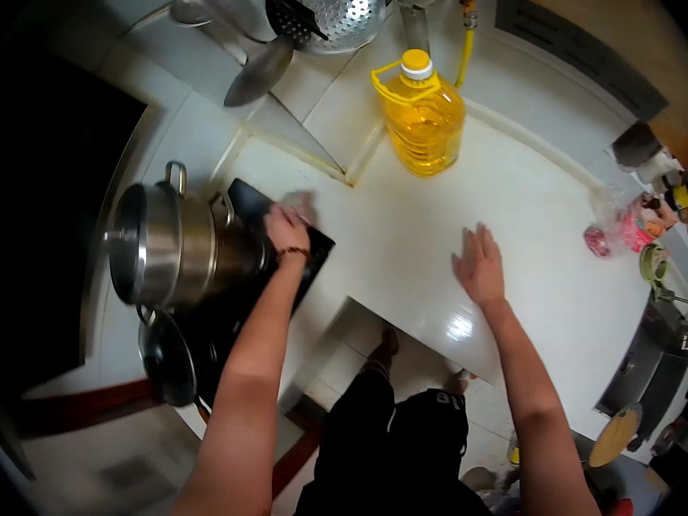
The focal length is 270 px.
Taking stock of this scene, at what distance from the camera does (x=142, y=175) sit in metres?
0.546

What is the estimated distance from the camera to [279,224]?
1.663 feet

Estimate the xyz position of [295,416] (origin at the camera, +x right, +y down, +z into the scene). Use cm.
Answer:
(-28.8, 94.3, 135.4)

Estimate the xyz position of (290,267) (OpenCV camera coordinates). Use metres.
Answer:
(-0.096, 0.017, 0.473)

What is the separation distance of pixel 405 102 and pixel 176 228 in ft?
1.400

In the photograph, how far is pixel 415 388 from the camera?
135.0 cm

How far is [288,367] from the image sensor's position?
692 mm

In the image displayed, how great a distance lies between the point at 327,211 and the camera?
69.2cm

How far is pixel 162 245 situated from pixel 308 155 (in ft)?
1.571

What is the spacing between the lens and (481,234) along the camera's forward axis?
0.519 m

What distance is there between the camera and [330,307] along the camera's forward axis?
2.192 ft

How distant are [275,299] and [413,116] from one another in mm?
500

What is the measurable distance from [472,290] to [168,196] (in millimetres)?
608

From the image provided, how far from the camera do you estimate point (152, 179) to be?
0.579 metres

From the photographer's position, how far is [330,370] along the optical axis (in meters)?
1.371

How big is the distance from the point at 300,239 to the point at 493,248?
0.400m

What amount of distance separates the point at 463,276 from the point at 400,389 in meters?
1.176

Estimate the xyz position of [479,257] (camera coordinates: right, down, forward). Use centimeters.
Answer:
(27.4, 0.0, 48.5)
